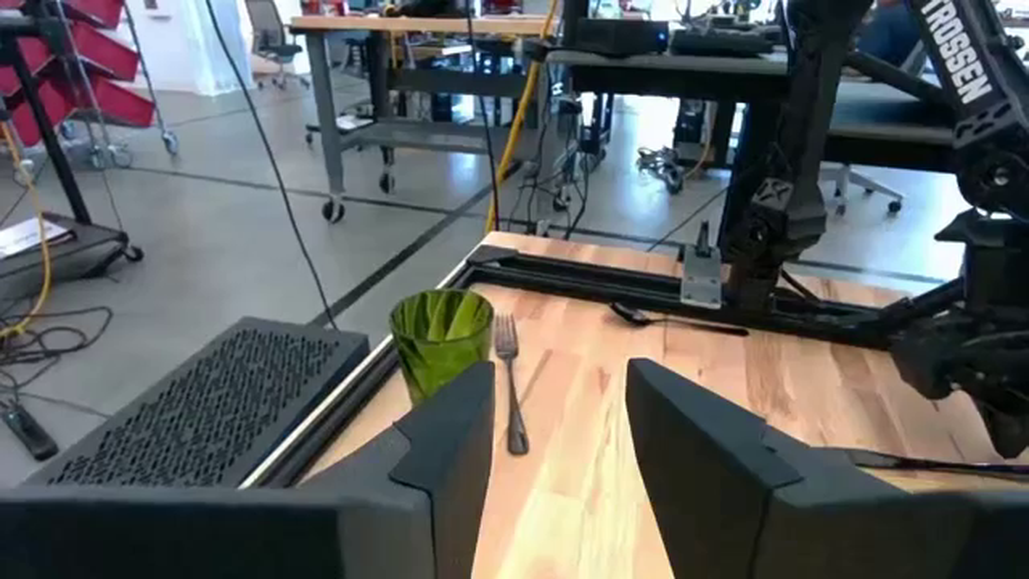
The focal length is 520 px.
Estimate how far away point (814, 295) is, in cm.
67.6
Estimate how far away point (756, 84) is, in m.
0.809
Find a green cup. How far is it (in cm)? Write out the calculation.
Location: (441, 320)
Endpoints: (399, 354), (490, 328)
Size in the image = sqrt((490 - 399)^2 + (354 - 328)^2) = 95 px
True size: about 8.1 cm
Depth = focal length * true size / size in the image = 520 * 8.1 / 95 = 44.3 cm
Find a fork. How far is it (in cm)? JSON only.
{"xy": [505, 332], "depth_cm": 63.3}
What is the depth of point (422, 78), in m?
3.146
